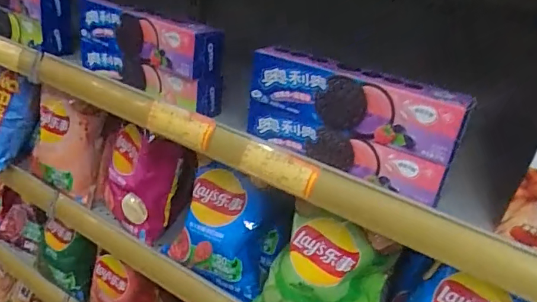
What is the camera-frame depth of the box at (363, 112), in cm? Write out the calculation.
Opposite edges: (251, 76), (463, 131)
Physical span parallel to the image plane ≈ 20.9 cm
Span in pixels = √((463 - 251)² + (131 - 76)²) = 219 px
Focal length ≈ 460 px
Depth = focal length · physical span / span in pixels = 460 · 20.9 / 219 = 43.9 cm
